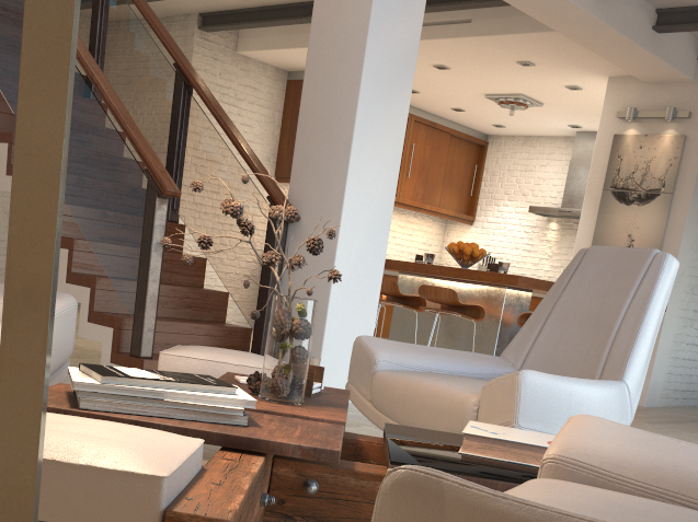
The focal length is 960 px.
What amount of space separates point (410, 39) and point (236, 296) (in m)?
1.76

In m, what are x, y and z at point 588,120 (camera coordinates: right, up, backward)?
(2.66, 1.49, -11.47)

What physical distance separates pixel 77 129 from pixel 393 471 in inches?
197

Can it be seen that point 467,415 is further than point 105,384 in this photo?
Yes

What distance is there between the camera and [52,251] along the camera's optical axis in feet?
1.04

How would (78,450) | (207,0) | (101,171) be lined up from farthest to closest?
1. (207,0)
2. (101,171)
3. (78,450)

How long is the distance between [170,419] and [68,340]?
69.9 inches

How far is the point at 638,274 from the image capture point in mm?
3687

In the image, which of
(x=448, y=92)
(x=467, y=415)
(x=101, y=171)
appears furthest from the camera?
(x=448, y=92)

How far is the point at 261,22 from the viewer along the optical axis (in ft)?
31.4

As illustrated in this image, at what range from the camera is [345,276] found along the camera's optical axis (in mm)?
5667

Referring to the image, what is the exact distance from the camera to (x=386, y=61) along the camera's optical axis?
5.74 metres

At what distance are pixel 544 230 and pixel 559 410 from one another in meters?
9.80

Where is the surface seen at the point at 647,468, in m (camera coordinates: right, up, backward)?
(0.54, -0.37, -1.71)

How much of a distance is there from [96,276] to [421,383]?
2769 millimetres

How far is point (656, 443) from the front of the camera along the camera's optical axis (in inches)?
70.3

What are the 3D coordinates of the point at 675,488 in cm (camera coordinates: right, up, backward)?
(58, -40, -167)

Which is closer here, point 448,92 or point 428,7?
point 428,7

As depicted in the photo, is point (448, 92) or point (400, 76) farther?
point (448, 92)

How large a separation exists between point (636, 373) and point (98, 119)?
3.40 metres

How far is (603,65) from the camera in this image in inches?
352

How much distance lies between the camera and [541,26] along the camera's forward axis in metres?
8.23

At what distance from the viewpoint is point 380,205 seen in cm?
584
